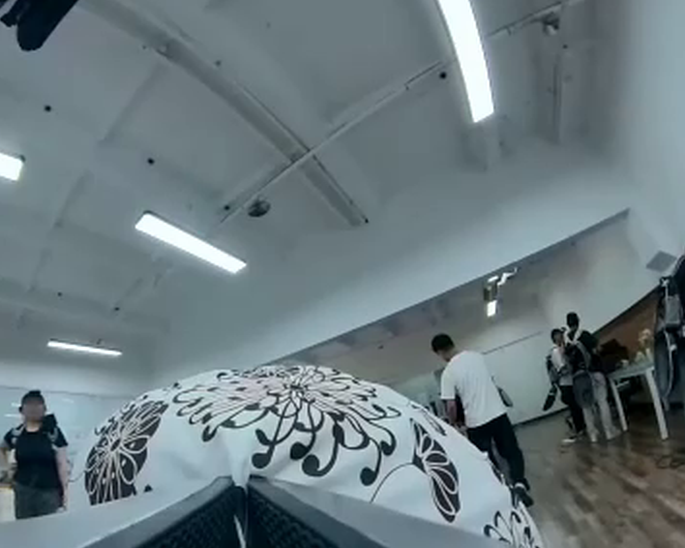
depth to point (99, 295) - 3.6 m
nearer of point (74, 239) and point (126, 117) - point (126, 117)
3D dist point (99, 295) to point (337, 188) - 4.0 m
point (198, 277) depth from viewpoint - 4.2 m
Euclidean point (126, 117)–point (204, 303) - 3.5 m
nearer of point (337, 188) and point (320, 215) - point (337, 188)
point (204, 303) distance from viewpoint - 4.8 m
